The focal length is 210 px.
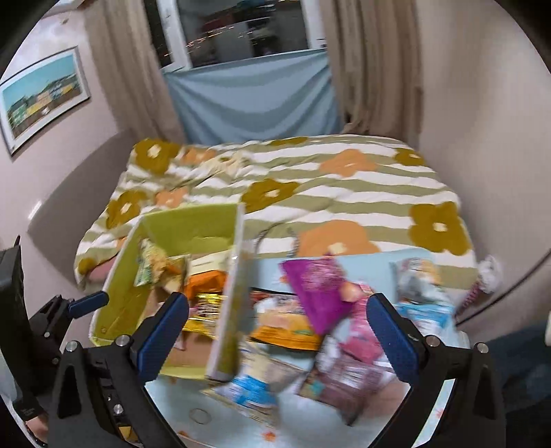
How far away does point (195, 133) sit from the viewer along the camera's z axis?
1425mm

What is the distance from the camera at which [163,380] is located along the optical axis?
0.283 metres

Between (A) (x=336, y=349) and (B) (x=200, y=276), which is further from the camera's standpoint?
(B) (x=200, y=276)

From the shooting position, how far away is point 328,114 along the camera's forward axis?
51.02 inches

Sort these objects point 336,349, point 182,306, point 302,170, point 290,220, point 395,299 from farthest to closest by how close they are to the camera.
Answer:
point 302,170 → point 290,220 → point 395,299 → point 336,349 → point 182,306

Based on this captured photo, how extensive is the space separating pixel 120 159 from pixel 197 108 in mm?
671

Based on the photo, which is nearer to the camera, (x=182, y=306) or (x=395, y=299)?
(x=182, y=306)

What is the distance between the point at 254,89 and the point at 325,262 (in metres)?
1.376

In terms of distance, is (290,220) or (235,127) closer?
(290,220)

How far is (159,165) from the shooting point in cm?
99.9

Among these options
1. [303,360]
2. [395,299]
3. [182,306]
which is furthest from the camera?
[395,299]

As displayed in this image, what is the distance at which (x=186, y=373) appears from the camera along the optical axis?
201 mm

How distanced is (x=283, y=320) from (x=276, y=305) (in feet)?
0.108

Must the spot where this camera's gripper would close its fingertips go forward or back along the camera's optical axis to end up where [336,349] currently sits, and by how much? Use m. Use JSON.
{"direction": "forward", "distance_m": 0.106}

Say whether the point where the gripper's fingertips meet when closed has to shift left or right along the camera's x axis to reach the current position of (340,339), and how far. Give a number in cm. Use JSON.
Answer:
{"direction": "right", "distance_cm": 8.4}

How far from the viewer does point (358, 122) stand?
1097 millimetres

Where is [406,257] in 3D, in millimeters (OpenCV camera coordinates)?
(274, 47, 380)

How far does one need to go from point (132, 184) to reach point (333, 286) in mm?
1239

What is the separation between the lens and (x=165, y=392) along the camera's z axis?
0.267 meters

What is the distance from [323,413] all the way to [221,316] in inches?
8.48

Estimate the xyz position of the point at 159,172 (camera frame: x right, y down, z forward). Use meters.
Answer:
(-0.650, -0.348, 1.019)

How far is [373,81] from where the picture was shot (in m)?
0.879

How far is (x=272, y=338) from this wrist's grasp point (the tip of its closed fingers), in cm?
16.8

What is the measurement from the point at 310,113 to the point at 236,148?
590 millimetres

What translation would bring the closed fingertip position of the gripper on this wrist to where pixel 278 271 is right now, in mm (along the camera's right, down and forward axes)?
(4, 35, 284)

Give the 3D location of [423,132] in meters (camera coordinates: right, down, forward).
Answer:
(0.956, -0.663, 0.998)

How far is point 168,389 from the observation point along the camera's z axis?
0.889 ft
